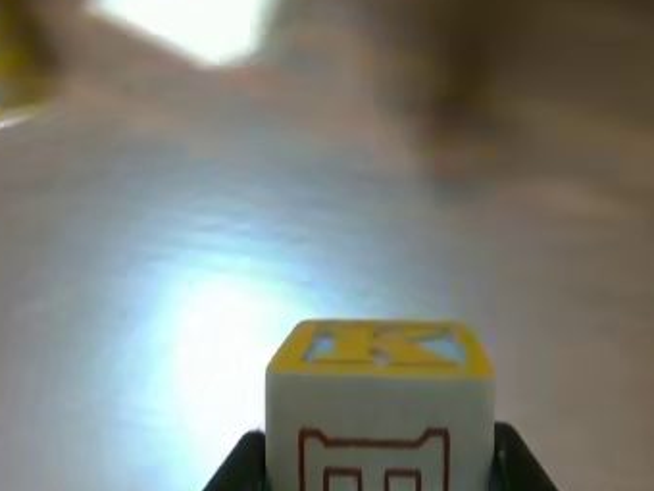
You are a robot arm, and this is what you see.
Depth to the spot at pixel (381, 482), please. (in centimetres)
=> 7.6 cm
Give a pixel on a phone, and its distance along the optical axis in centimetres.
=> No phone in view, so I can't say.
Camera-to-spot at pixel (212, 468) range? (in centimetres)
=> 19.6 cm
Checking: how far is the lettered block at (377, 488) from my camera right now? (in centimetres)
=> 7.7 cm
